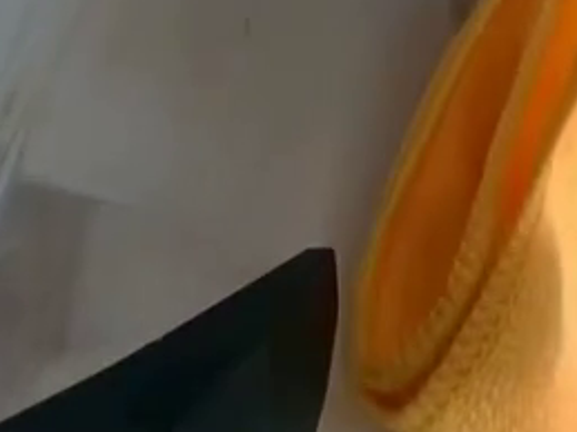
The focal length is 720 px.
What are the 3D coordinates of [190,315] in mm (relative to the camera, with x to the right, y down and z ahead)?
(-14, 15, 121)

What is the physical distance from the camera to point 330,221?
0.445ft

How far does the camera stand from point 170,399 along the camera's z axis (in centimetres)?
6.7

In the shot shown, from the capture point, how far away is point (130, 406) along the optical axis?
0.218 feet

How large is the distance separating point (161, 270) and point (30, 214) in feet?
0.07

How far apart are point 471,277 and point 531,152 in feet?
0.08

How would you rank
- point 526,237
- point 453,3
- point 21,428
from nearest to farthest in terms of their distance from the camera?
point 21,428 < point 526,237 < point 453,3

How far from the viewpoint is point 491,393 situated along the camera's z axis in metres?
0.11

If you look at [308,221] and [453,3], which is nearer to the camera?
[308,221]

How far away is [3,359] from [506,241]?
0.07 metres

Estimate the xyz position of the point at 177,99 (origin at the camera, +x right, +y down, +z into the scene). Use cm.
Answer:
(-1.9, -2.1, 13.4)

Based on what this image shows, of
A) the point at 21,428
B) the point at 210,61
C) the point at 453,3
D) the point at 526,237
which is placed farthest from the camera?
the point at 453,3

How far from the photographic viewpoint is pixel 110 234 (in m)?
0.12

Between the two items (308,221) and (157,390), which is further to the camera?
(308,221)

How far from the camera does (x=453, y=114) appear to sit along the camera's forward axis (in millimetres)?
132

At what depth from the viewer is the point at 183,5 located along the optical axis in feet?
0.47

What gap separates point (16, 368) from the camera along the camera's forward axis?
110 millimetres

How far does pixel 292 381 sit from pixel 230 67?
71mm

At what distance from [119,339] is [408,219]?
50 millimetres

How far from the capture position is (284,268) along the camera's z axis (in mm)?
98

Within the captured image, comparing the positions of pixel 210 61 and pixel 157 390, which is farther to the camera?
pixel 210 61

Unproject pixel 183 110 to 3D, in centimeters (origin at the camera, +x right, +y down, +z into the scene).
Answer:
(-1.8, -1.9, 13.4)

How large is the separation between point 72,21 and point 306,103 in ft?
0.14
